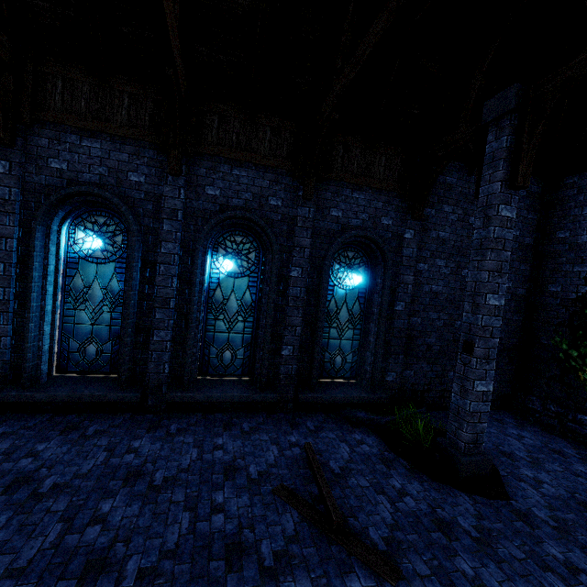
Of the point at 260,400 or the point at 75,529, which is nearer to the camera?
the point at 75,529

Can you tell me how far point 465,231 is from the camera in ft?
27.4

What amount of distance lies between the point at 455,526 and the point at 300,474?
7.90 feet

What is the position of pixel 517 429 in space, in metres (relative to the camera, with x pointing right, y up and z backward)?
(6.01, -3.65, -7.86)

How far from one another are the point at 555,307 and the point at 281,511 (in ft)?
30.1

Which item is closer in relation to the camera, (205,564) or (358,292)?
(205,564)

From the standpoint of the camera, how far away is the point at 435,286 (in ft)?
27.0

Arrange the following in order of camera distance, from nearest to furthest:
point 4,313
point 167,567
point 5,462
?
point 167,567 → point 5,462 → point 4,313

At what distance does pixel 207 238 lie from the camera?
6.61 m

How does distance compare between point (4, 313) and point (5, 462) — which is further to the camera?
point (4, 313)

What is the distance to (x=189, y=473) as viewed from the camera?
482 cm

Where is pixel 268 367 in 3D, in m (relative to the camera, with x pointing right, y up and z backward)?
(-0.62, -1.82, -7.23)

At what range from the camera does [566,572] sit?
3.76 meters

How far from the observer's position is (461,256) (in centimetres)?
838

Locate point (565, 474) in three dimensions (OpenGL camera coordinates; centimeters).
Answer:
(554, -369, -598)

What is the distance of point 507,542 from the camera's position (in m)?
4.13

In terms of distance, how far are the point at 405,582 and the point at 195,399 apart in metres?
4.75

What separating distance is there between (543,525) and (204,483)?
17.4 feet

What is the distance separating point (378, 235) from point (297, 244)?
7.31 ft

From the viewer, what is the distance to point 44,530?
11.7ft

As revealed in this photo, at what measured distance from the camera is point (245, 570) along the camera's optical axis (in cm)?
335

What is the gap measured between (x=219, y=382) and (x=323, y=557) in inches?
169

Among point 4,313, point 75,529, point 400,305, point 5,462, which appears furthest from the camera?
point 400,305
